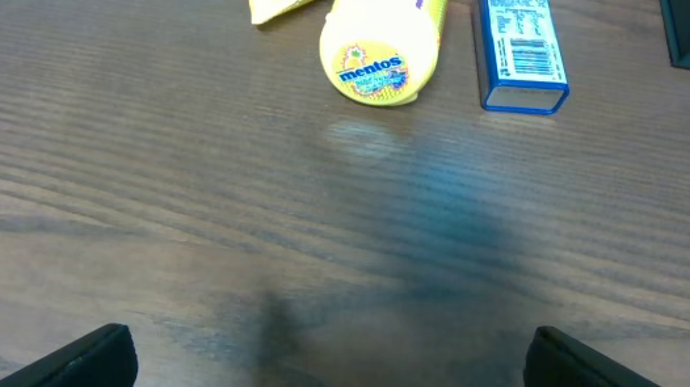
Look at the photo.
The small blue box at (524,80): left or right of the hand? Answer in JSON.
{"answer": "right"}
What's the forward offset of the small blue box from the fingertips along the tool axis in cm? Answer in JSON.
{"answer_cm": 14.3}
Find the gripper-frame vertical offset from the pointing axis to the small blue box. (in cm) Answer in JSON. Count down as positive.
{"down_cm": -3.2}
